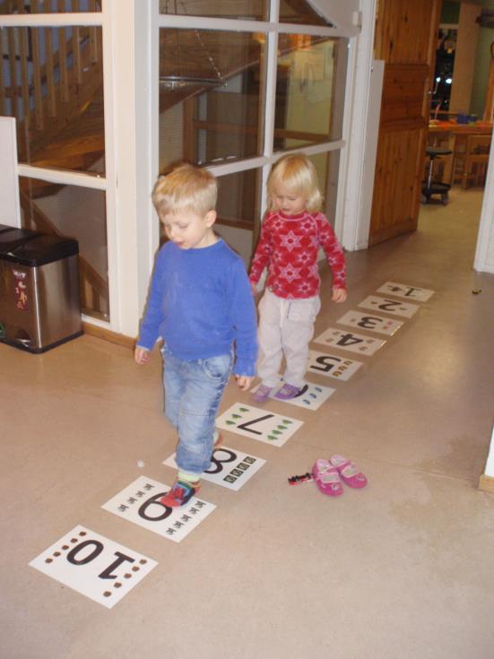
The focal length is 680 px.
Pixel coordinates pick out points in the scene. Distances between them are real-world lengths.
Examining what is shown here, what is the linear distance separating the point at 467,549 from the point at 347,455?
623mm

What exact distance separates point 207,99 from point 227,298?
1929mm

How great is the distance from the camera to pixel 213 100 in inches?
147

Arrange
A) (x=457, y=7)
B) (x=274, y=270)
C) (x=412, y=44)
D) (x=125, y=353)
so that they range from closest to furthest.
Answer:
(x=274, y=270) < (x=125, y=353) < (x=412, y=44) < (x=457, y=7)

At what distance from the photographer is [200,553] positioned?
2113 millimetres

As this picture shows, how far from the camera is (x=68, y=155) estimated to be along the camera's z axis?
3463 millimetres

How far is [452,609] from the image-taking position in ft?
6.39

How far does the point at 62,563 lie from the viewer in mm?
2055

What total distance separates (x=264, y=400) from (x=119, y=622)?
4.56 feet

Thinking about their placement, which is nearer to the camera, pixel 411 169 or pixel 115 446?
pixel 115 446

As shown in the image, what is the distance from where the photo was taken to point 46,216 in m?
3.68

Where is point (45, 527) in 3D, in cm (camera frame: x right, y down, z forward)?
(-66, 64, 221)

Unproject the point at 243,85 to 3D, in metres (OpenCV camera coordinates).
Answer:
(-0.02, -1.40, 3.88)

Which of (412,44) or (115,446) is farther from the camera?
(412,44)

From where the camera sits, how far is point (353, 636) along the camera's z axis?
1.84 metres

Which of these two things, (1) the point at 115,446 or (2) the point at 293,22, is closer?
(1) the point at 115,446

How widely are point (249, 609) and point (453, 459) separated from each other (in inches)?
44.6

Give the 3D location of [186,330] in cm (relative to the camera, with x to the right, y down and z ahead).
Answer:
(-19, 0, 217)

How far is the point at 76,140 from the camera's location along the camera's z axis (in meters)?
3.45

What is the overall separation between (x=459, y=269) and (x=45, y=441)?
3548 millimetres

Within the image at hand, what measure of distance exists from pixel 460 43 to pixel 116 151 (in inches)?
318

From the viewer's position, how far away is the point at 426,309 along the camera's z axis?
4.27 meters

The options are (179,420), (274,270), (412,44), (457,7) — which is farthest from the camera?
(457,7)
